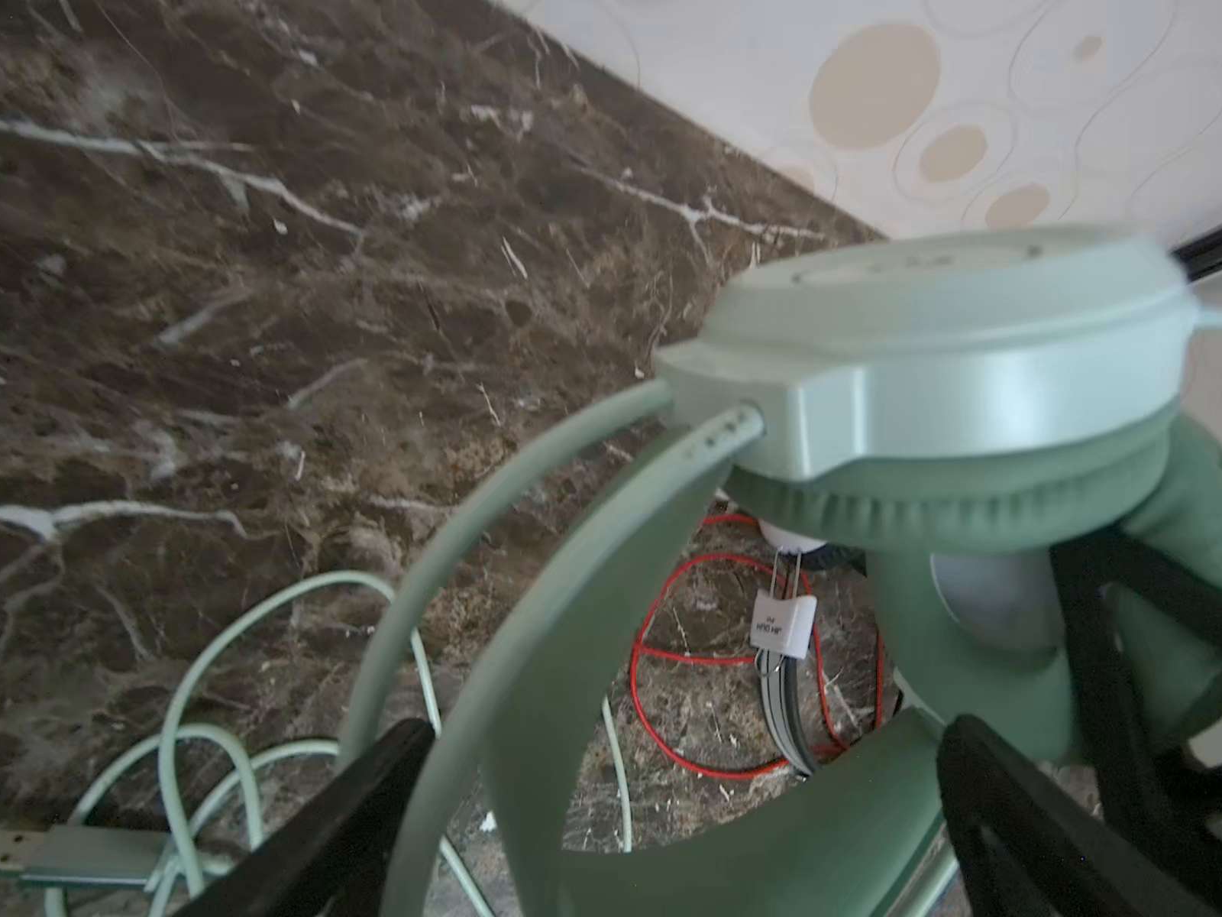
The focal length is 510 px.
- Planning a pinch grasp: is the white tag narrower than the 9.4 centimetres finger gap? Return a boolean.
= True
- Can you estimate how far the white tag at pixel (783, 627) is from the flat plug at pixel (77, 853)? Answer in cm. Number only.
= 30.4
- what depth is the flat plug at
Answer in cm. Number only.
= 18.2
